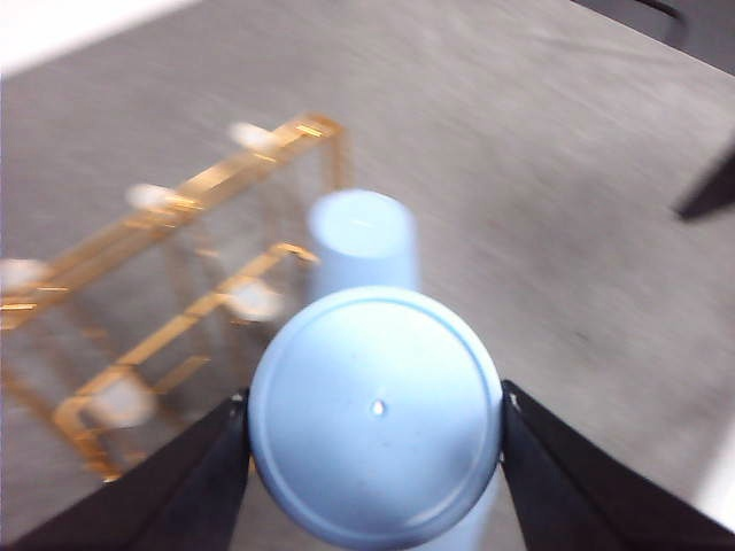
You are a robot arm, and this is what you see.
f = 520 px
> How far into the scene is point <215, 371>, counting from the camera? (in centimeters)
40.5 centimeters.
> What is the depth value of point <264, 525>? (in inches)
13.5 inches.
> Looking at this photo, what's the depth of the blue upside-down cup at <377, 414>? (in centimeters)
11.4 centimeters.
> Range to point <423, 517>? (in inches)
4.3 inches.
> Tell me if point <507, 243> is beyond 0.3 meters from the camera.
Yes.
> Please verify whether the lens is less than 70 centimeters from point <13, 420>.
Yes.
